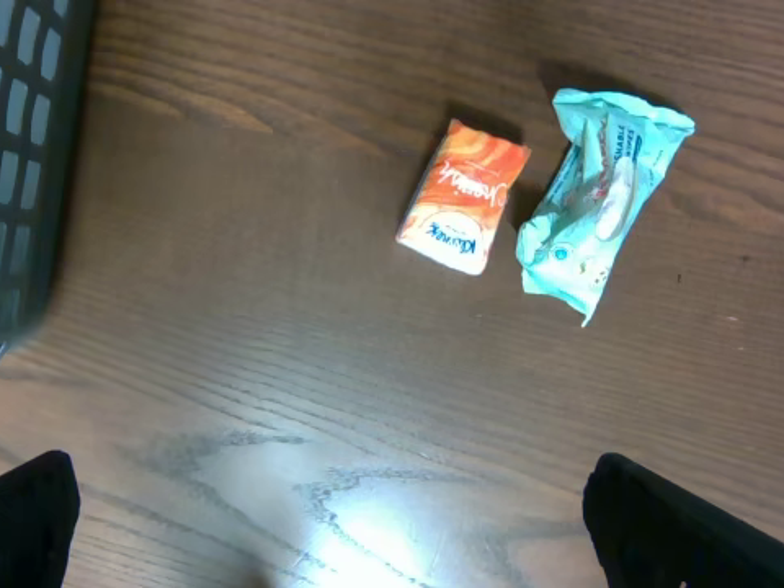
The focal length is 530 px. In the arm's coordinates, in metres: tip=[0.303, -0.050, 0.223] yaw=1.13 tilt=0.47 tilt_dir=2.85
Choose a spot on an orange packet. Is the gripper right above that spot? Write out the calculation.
Orange packet: pixel (449, 226)
Where the gripper would land: (354, 352)
Error right in the picture ≈ 0.052 m
Error up in the picture ≈ 0.073 m
Picture right, in the arm's axes = (cos(yaw), sin(yaw)) = (cos(1.13), sin(1.13)) = (0.427, 0.904)
Picture up, in the arm's axes = (-sin(yaw), cos(yaw)) = (-0.904, 0.427)
Move = error right × picture right + error up × picture up = 0.052 × (0.427, 0.904) + 0.073 × (-0.904, 0.427) = (-0.044, 0.078) m
New position = tip + move = (0.303, -0.050) + (-0.044, 0.078) = (0.259, 0.028) m
Distance to move = √((-0.044)² + 0.078²) = 0.090 m
Lined up (within 0.02 m)? 0.090 ≥ 0.02, so no
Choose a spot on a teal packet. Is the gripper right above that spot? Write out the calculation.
Teal packet: pixel (624, 133)
Where the gripper would land: (354, 352)
Error right in the picture ≈ 0.138 m
Error up in the picture ≈ 0.119 m
Picture right, in the arm's axes = (cos(yaw), sin(yaw)) = (cos(1.13), sin(1.13)) = (0.427, 0.904)
Picture up, in the arm's axes = (-sin(yaw), cos(yaw)) = (-0.904, 0.427)
Move = error right × picture right + error up × picture up = 0.138 × (0.427, 0.904) + 0.119 × (-0.904, 0.427) = (-0.049, 0.176) m
New position = tip + move = (0.303, -0.050) + (-0.049, 0.176) = (0.254, 0.126) m
Distance to move = √((-0.049)² + 0.176²) = 0.183 m
Lined up (within 0.02 m)? 0.183 ≥ 0.02, so no
